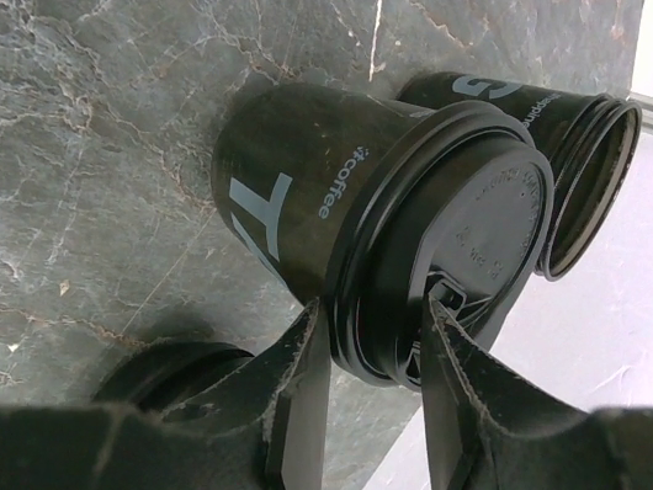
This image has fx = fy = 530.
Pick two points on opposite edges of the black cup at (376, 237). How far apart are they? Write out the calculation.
Physical span ≈ 7.9 cm
Edge pixels: (363, 378), (390, 101)
Apparent span = √((390 − 363)² + (378 − 101)²) = 278 px
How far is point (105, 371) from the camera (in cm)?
20.8
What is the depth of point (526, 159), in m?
0.15
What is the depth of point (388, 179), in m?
0.13
